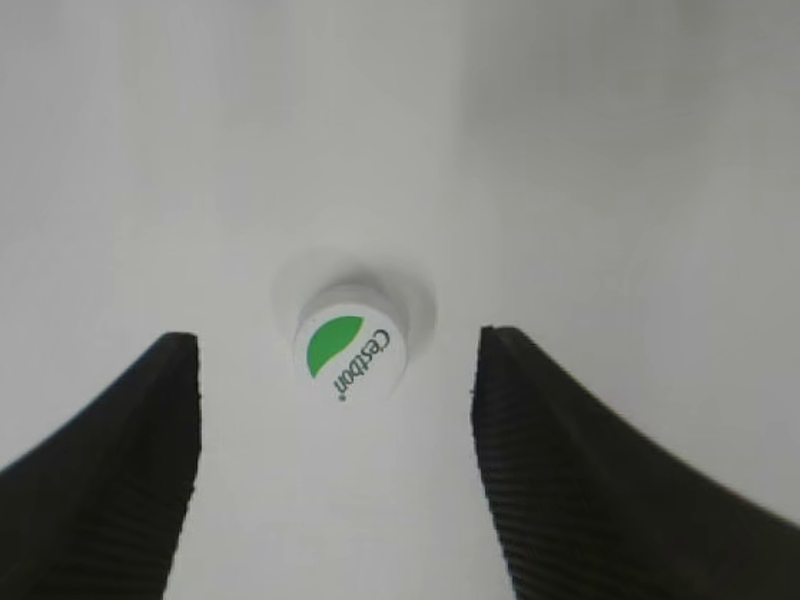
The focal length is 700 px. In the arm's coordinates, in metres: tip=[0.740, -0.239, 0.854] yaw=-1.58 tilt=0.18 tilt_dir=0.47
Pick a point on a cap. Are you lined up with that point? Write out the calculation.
Cap: at (351, 344)
Going straight down, the gripper lands at: (360, 231)
Gap right in the image ~ -0.002 m
Gap up in the image ~ -0.027 m
Image right, in the arm's axes = (cos(yaw), sin(yaw)) = (cos(-1.58), sin(-1.58)) = (-0.009, -1.000)
Image up, in the arm's axes = (-sin(yaw), cos(yaw)) = (1.000, -0.009)
Move = gap right * image right + gap up * image up = -0.002 * (-0.009, -1.000) + (-0.027) * (1.000, -0.009) = (-0.027, 0.002) m
New position = tip + move = (0.740, -0.239) + (-0.027, 0.002) = (0.713, -0.237) m
Distance to move = sqrt((-0.027)**2 + 0.002**2) = 0.027 m
Lined up (within 0.02 m)? 0.027 >= 0.02, so no
